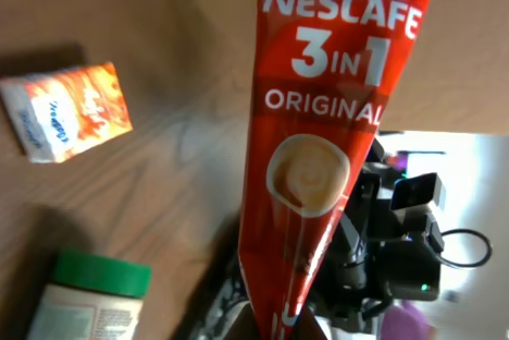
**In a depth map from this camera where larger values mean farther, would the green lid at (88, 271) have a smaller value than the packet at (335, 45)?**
No.

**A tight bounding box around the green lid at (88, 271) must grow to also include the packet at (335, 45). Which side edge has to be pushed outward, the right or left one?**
Right.

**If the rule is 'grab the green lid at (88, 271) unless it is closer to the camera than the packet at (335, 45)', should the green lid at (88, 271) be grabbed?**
Yes.

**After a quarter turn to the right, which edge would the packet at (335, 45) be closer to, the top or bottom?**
Bottom.

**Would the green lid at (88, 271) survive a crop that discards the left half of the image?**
No.

